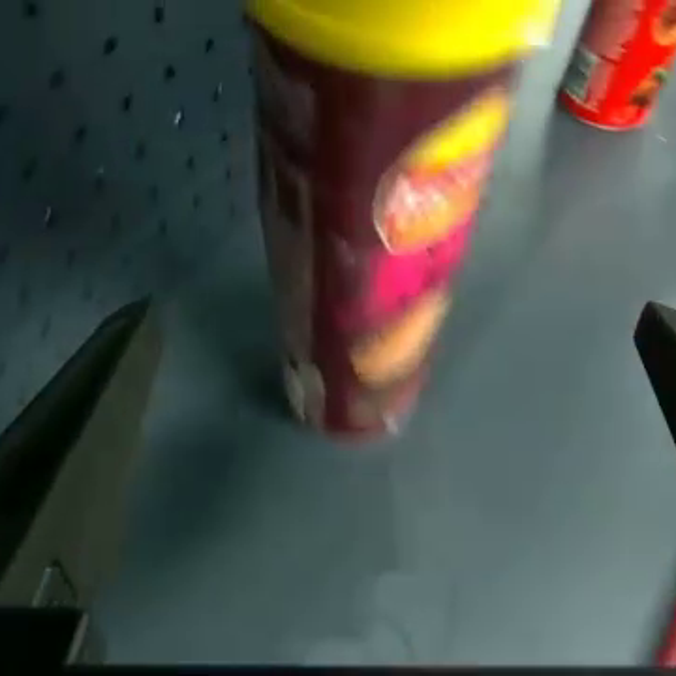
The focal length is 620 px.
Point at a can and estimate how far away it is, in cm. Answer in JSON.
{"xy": [635, 30], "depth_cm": 36.5}
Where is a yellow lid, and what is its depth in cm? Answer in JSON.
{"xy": [410, 38], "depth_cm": 12.4}
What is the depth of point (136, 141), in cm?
27.4
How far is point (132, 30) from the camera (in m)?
0.243
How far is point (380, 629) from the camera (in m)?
0.254
